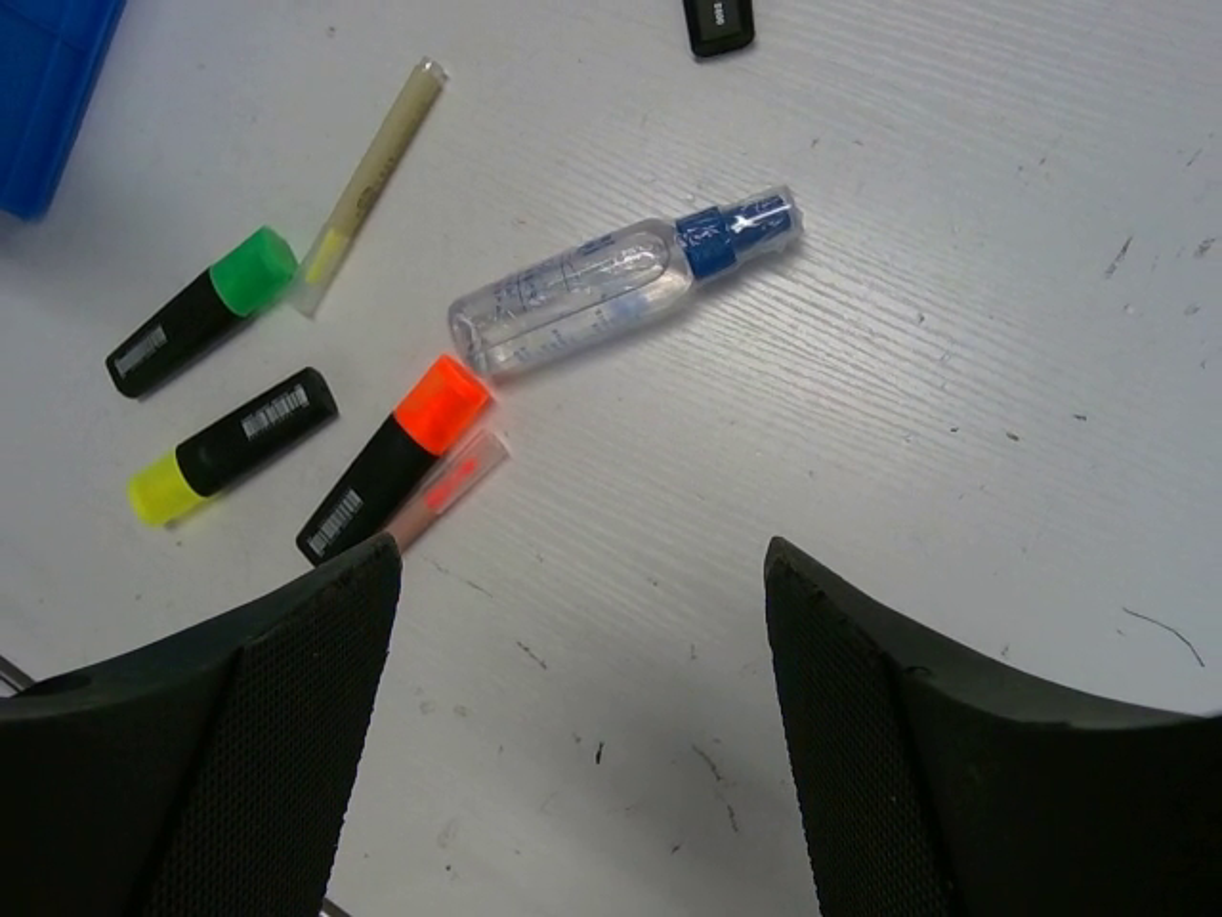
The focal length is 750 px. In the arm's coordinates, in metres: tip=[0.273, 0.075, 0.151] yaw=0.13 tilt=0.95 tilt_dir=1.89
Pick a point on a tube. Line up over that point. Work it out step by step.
Tube: pixel (621, 281)
Where the gripper would land: (687, 529)
Error right in the picture ≈ -0.019 m
Error up in the picture ≈ 0.088 m
Picture right, in the arm's axes = (cos(yaw), sin(yaw)) = (cos(0.13), sin(0.13)) = (0.992, 0.130)
Picture up, in the arm's axes = (-sin(yaw), cos(yaw)) = (-0.130, 0.992)
Move = error right × picture right + error up × picture up = -0.019 × (0.992, 0.130) + 0.088 × (-0.130, 0.992) = (-0.030, 0.085) m
New position = tip + move = (0.273, 0.075) + (-0.030, 0.085) = (0.243, 0.160) m
Length of the move = √((-0.030)² + 0.085²) = 0.090 m
Lined up before the move (within 0.02 m)? 0.090 ≥ 0.02, so no
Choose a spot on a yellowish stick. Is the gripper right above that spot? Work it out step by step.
Yellowish stick: pixel (373, 182)
Where the gripper would land: (687, 529)
Error right in the picture ≈ -0.131 m
Error up in the picture ≈ 0.144 m
Picture right, in the arm's axes = (cos(yaw), sin(yaw)) = (cos(0.13), sin(0.13)) = (0.992, 0.130)
Picture up, in the arm's axes = (-sin(yaw), cos(yaw)) = (-0.130, 0.992)
Move = error right × picture right + error up × picture up = -0.131 × (0.992, 0.130) + 0.144 × (-0.130, 0.992) = (-0.149, 0.126) m
New position = tip + move = (0.273, 0.075) + (-0.149, 0.126) = (0.124, 0.201) m
Length of the move = √((-0.149)² + 0.126²) = 0.195 m
Lined up (within 0.02 m)? 0.195 ≥ 0.02, so no
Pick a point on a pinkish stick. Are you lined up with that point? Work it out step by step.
Pinkish stick: pixel (449, 480)
Where the gripper would land: (687, 529)
Error right in the picture ≈ -0.095 m
Error up in the picture ≈ 0.019 m
Picture right, in the arm's axes = (cos(yaw), sin(yaw)) = (cos(0.13), sin(0.13)) = (0.992, 0.130)
Picture up, in the arm's axes = (-sin(yaw), cos(yaw)) = (-0.130, 0.992)
Move = error right × picture right + error up × picture up = -0.095 × (0.992, 0.130) + 0.019 × (-0.130, 0.992) = (-0.097, 0.006) m
New position = tip + move = (0.273, 0.075) + (-0.097, 0.006) = (0.176, 0.081) m
Length of the move = √((-0.097)² + 0.006²) = 0.097 m
Lined up (within 0.02 m)? 0.097 ≥ 0.02, so no
